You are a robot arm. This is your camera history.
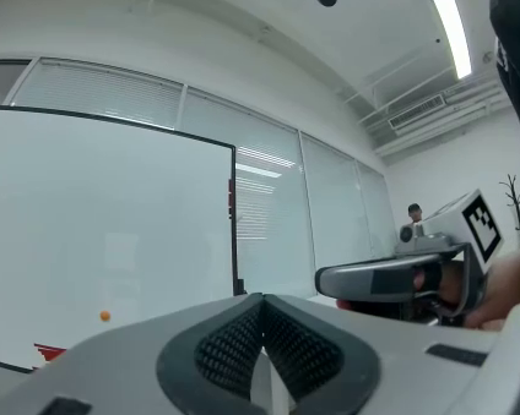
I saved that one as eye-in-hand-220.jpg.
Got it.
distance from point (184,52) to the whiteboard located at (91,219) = 145.7 centimeters
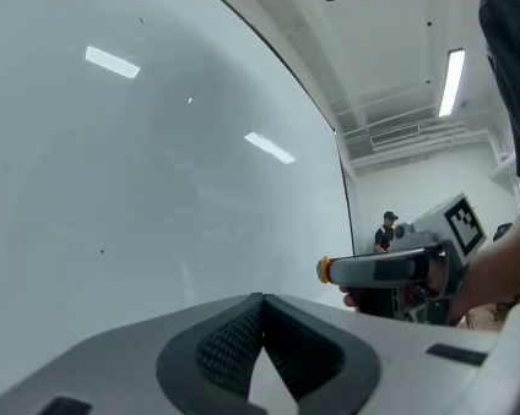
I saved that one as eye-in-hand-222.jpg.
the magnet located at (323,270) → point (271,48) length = 54.7 centimeters
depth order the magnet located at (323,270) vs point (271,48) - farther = Point (271,48)
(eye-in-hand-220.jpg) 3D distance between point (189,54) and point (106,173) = 131.4 centimeters
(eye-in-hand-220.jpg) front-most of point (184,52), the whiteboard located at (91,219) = The whiteboard located at (91,219)
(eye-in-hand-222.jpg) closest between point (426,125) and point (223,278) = Point (223,278)
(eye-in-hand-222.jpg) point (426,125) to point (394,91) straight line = 95.3 centimeters
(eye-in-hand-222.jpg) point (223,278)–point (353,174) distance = 385.3 centimeters
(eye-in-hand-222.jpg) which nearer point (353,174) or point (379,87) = Point (379,87)
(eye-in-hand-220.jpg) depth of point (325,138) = 195.8 centimeters
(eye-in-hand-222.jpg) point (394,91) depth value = 220.6 centimeters
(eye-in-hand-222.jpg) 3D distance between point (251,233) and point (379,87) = 323.8 centimeters
